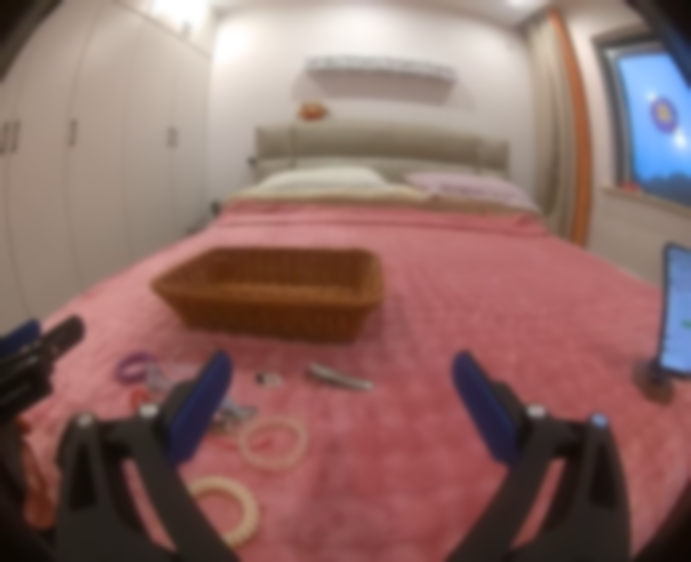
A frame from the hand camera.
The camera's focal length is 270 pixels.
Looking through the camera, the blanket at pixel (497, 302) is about 368 mm away.
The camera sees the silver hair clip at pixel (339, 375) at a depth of 228 mm.
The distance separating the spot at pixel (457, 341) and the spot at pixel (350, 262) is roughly 201 mm.
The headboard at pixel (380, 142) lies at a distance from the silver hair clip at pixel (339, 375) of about 1738 mm.
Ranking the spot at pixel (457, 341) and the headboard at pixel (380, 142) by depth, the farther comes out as the headboard at pixel (380, 142).
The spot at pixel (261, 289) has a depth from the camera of 389 mm.
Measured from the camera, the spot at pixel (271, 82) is 1599 mm away.
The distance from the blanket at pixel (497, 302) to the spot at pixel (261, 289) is 365 mm.
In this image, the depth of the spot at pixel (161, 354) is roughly 242 mm.
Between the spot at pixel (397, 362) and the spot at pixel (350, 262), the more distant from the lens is the spot at pixel (350, 262).
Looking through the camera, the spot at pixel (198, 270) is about 372 mm away.
